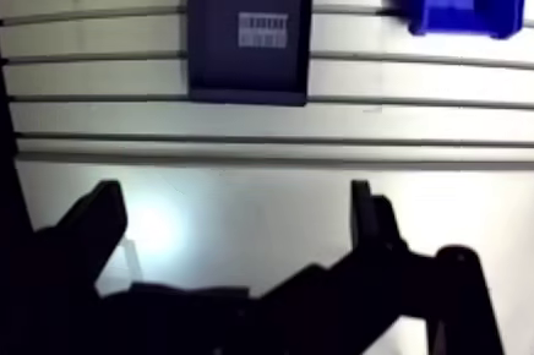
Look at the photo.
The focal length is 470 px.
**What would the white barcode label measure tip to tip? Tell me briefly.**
Best guess, 0.050 m.

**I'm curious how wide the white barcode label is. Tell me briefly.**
My estimate is 0.035 m.

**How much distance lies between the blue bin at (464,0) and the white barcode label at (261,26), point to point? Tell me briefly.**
About 0.217 m apart.

